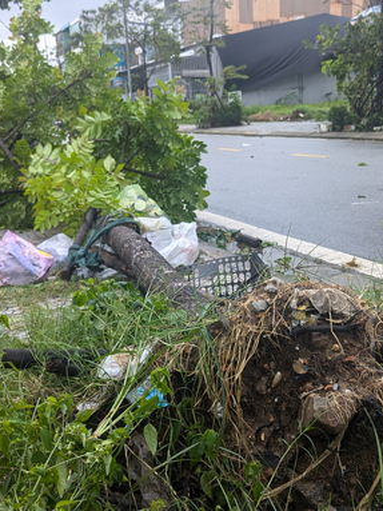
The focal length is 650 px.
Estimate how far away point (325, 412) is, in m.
1.86
